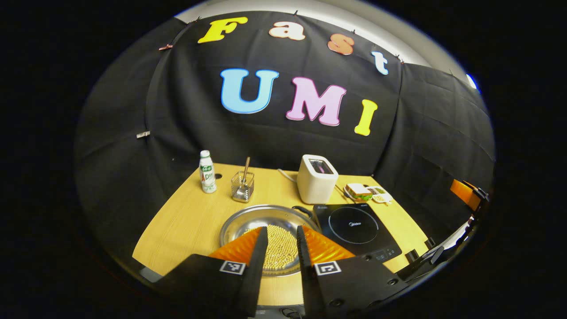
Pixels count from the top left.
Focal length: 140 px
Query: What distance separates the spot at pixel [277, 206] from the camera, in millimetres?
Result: 435
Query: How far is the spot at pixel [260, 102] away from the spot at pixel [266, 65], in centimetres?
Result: 26.7
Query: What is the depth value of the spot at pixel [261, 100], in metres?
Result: 0.748
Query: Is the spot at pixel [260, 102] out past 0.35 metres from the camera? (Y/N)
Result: Y
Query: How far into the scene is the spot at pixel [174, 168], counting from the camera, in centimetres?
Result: 75.0
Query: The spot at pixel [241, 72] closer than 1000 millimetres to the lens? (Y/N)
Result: Y
